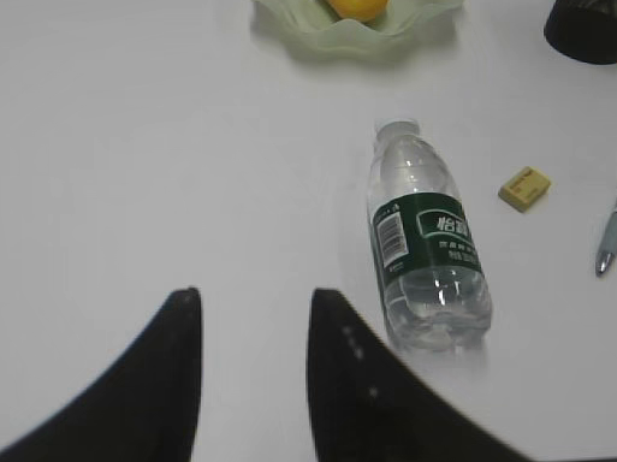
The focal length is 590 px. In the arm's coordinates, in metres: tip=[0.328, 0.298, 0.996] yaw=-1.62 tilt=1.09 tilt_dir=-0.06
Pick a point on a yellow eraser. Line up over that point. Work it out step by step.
Yellow eraser: pixel (531, 183)
Spot straight below the gripper: below the image
Gap right in the image ≈ 0.213 m
Gap up in the image ≈ 0.235 m
Image right, in the arm's axes = (cos(yaw), sin(yaw)) = (cos(-1.62), sin(-1.62)) = (-0.049, -0.999)
Image up, in the arm's axes = (-sin(yaw), cos(yaw)) = (0.999, -0.049)
Move = gap right · image right + gap up · image up = 0.213 · (-0.049, -0.999) + 0.235 · (0.999, -0.049) = (0.224, -0.224) m
New position = tip + move = (0.328, 0.298) + (0.224, -0.224) = (0.552, 0.074) m
Distance to move = √(0.224² + (-0.224)²) = 0.317 m
Lined up before moving (within 0.02 m)? 0.317 ≥ 0.02, so no
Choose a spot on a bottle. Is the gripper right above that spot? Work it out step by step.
Bottle: pixel (437, 302)
Spot straight below the gripper: below the image
Gap right in the image ≈ 0.111 m
Gap up in the image ≈ 0.118 m
Image right, in the arm's axes = (cos(yaw), sin(yaw)) = (cos(-1.62), sin(-1.62)) = (-0.049, -0.999)
Image up, in the arm's axes = (-sin(yaw), cos(yaw)) = (0.999, -0.049)
Move = gap right · image right + gap up · image up = 0.111 · (-0.049, -0.999) + 0.118 · (0.999, -0.049) = (0.112, -0.117) m
New position = tip + move = (0.328, 0.298) + (0.112, -0.117) = (0.440, 0.181) m
Distance to move = √(0.112² + (-0.117)²) = 0.162 m
Lined up (within 0.02 m)? 0.162 ≥ 0.02, so no
